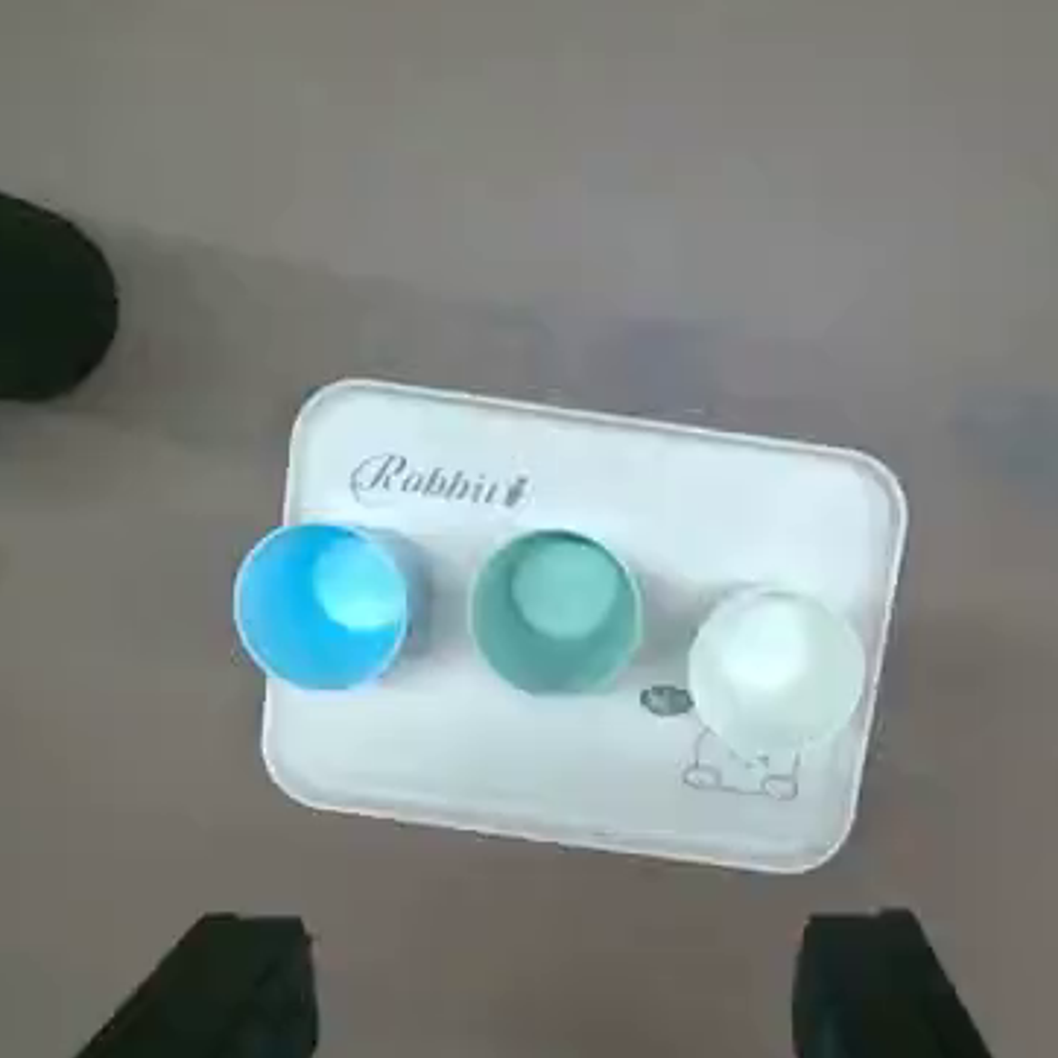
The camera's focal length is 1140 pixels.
How wide is the green cup at (x=553, y=600) from the gripper's point of view (millimeters)? 81 mm
i need the depth for the small white plastic cup at (x=775, y=661)
(in millimeters) 580 mm
depth of the green cup at (x=553, y=600)
(in millimeters) 553 mm
For a two-finger grasp, how wide is the small white plastic cup at (x=775, y=661) (millimeters)? 91 mm
At what distance from the camera does the small blue cup at (x=325, y=600) appear (millimeters)? 540 mm
